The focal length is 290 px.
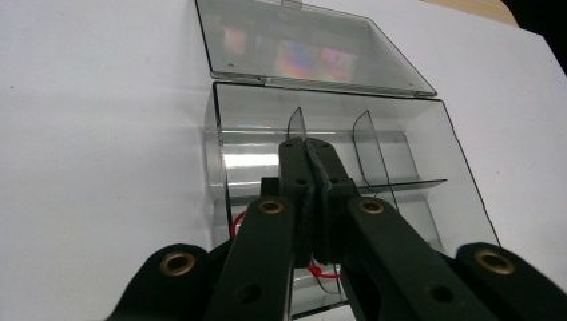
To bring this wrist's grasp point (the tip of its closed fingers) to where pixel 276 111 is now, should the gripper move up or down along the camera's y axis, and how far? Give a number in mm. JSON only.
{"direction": "up", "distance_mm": 36}

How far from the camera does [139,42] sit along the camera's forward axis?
201 millimetres

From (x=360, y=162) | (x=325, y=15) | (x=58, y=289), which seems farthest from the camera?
(x=325, y=15)

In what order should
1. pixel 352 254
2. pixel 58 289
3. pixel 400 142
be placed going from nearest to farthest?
pixel 352 254 → pixel 58 289 → pixel 400 142

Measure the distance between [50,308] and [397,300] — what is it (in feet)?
0.52

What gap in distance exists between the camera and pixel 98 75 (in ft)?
0.60

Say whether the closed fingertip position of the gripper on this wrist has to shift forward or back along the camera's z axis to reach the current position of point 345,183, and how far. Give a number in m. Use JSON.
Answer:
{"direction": "back", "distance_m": 0.027}

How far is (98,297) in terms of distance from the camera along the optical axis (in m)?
0.14

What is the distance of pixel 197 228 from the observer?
0.559 feet

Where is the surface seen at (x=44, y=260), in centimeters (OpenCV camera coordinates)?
(-11.6, 4.8, 13.9)

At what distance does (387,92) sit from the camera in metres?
0.21

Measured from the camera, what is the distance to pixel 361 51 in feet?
0.88

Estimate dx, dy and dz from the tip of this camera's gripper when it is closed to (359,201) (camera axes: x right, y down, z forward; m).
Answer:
(0.010, 0.009, -0.033)

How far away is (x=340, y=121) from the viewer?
0.764ft

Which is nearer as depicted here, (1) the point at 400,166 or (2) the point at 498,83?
(1) the point at 400,166

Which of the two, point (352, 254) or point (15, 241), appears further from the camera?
point (15, 241)

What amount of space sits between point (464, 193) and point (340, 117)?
0.11 metres

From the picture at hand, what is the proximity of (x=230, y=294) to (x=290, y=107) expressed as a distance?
0.529ft

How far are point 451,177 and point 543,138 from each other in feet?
0.77

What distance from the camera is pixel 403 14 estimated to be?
333 mm

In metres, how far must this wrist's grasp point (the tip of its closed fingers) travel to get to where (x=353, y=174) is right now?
0.12

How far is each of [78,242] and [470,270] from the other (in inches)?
6.64

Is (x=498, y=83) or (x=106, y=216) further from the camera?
(x=498, y=83)

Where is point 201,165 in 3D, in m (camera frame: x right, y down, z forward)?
(-0.052, 0.003, 0.185)

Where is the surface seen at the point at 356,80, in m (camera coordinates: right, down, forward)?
(0.055, -0.061, 0.220)

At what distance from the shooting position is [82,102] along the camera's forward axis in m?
0.17

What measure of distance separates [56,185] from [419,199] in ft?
0.81
